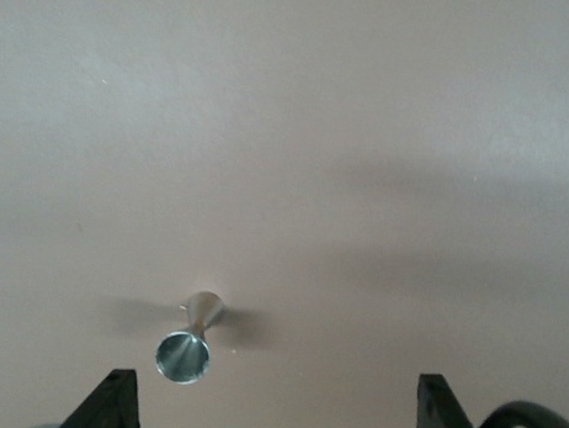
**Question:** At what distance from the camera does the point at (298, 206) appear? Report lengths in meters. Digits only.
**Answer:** 0.515

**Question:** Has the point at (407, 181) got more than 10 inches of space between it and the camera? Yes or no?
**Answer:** yes

